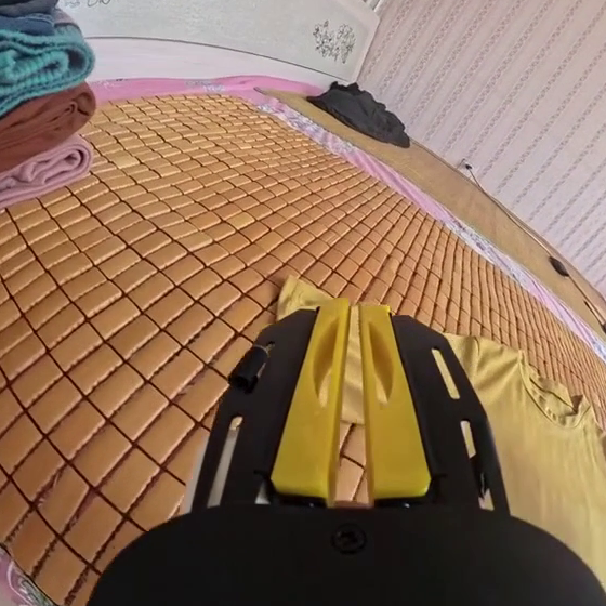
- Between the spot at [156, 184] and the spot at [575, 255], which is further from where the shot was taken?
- the spot at [575, 255]
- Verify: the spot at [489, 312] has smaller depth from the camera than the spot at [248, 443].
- no
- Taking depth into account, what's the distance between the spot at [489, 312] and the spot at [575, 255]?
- 1597 millimeters
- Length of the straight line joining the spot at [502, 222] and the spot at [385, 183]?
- 739 millimeters
